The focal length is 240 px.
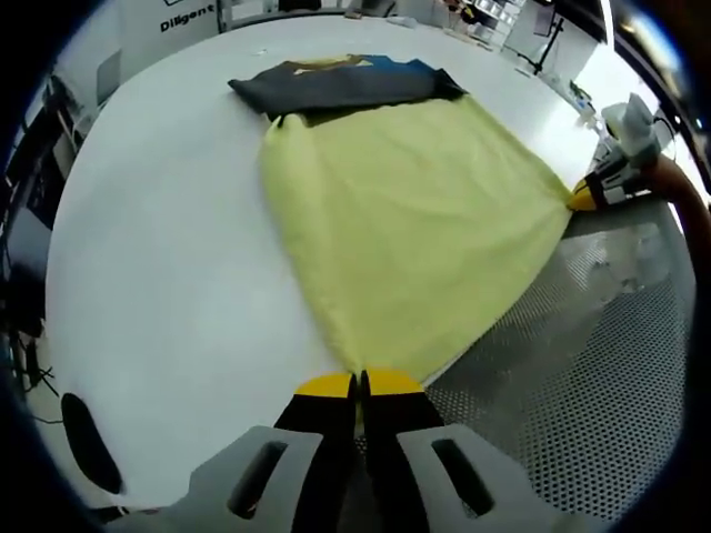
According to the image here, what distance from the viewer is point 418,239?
0.537 ft

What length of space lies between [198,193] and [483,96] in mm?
488

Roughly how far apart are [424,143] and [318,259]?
0.539ft

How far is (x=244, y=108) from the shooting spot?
0.670 ft

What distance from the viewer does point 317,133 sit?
0.19m

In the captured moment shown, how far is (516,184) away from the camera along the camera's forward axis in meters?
0.21

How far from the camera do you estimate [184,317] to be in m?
0.12

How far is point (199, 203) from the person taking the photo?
151mm

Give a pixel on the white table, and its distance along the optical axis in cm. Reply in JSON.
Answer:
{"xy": [167, 244], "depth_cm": 13.4}

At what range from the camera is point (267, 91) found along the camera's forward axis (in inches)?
7.71

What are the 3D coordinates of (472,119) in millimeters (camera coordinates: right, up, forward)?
(157, 205, 256)

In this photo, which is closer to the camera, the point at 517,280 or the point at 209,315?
the point at 209,315

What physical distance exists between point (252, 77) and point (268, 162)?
245mm

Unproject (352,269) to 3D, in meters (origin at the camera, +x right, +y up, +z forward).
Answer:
(-0.005, -0.002, 0.147)

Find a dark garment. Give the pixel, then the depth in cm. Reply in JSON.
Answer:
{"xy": [344, 83], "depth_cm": 23.2}

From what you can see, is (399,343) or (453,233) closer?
(399,343)

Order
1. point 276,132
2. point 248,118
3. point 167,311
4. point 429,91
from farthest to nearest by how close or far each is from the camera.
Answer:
point 429,91 > point 248,118 > point 276,132 > point 167,311

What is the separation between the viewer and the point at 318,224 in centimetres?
14.9

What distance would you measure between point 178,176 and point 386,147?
0.652 feet
